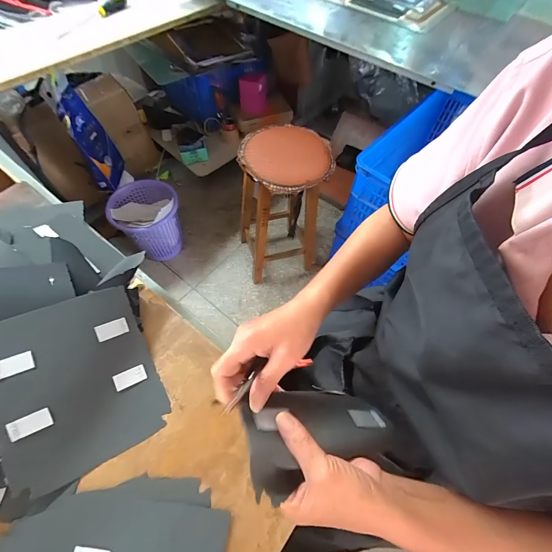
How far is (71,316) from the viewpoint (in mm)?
361

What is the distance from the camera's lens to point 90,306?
372mm

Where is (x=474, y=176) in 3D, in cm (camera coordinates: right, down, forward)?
(14.5, -7.2, 21.1)

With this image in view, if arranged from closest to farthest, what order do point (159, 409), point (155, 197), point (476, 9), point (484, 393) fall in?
point (484, 393) → point (159, 409) → point (476, 9) → point (155, 197)

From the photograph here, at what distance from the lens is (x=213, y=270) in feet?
4.72

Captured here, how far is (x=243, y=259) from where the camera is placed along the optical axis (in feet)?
4.86

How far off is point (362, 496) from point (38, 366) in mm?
367

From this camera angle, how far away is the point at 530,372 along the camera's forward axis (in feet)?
0.46

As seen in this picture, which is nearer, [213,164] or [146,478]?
[146,478]

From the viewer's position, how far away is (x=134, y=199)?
1.42 m

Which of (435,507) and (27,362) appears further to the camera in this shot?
(27,362)

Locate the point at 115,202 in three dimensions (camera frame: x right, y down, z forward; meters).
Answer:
(-0.747, -0.343, 1.351)

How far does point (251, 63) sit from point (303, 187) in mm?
837

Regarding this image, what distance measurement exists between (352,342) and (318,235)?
118.6 centimetres

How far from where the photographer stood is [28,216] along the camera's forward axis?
0.54 metres

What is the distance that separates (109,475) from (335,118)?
1972 millimetres

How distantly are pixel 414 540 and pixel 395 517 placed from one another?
2.0 cm

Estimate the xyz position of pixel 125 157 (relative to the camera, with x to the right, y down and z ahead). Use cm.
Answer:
(-91.6, -72.4, 177.0)

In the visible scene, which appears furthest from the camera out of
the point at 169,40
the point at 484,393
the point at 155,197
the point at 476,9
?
the point at 169,40

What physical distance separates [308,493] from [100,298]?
0.33 m

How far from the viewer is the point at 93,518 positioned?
0.31m

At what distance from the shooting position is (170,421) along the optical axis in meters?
0.37

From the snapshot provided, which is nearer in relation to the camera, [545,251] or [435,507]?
[545,251]
